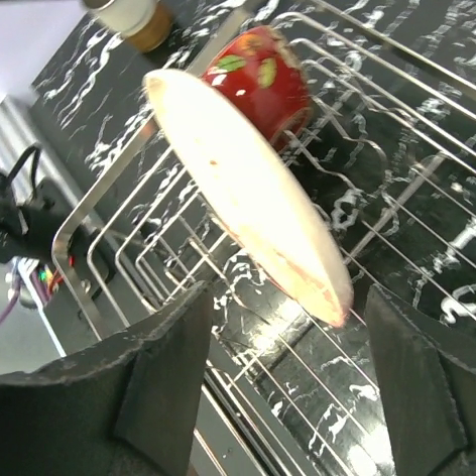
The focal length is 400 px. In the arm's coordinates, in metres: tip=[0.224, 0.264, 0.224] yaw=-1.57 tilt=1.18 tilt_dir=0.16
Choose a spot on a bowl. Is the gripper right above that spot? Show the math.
Bowl: at (261, 68)
Where the gripper would land: (342, 309)
Gap right in the image ≈ -0.053 m
Gap up in the image ≈ 0.177 m
Image right, in the arm's axes = (cos(yaw), sin(yaw)) = (cos(-1.57), sin(-1.57)) = (0.001, -1.000)
Image up, in the arm's axes = (-sin(yaw), cos(yaw)) = (1.000, 0.001)
Move = gap right × image right + gap up × image up = -0.053 × (0.001, -1.000) + 0.177 × (1.000, 0.001) = (0.177, 0.053) m
Goal = tip + move = (0.224, 0.264) + (0.177, 0.053) = (0.401, 0.317) m
Distance to move = √(0.177² + 0.053²) = 0.185 m
Lined up (within 0.02 m)? 0.185 ≥ 0.02, so no
